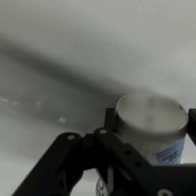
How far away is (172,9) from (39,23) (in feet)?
0.31

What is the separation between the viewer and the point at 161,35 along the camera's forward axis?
15.3 centimetres

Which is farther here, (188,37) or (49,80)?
(49,80)

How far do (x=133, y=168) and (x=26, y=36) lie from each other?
121mm

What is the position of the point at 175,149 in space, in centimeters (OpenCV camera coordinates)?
(5.9, 3.9, 14.6)

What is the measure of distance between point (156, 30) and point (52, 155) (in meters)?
0.12

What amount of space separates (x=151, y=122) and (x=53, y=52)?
93 mm

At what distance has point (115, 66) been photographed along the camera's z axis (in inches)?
6.66

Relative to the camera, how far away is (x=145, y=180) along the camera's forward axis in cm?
7.3

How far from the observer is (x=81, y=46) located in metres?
0.16

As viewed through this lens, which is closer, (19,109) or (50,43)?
(50,43)

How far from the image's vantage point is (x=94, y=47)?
0.16 m

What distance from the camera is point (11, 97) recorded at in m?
0.19

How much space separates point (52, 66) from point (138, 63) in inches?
2.80

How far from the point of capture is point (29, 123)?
208mm

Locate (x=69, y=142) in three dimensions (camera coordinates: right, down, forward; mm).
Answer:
(-15, 24, 111)

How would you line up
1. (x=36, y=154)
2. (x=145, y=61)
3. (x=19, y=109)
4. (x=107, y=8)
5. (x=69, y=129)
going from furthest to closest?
(x=36, y=154)
(x=69, y=129)
(x=19, y=109)
(x=145, y=61)
(x=107, y=8)

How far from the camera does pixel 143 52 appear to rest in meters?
0.16

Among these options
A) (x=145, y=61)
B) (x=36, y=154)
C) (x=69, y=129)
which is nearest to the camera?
(x=145, y=61)

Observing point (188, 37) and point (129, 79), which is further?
point (129, 79)

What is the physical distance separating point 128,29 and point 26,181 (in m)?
0.12

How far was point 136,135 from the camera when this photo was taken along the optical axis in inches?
5.64

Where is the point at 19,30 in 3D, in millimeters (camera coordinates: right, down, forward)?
(-56, -48, 148)
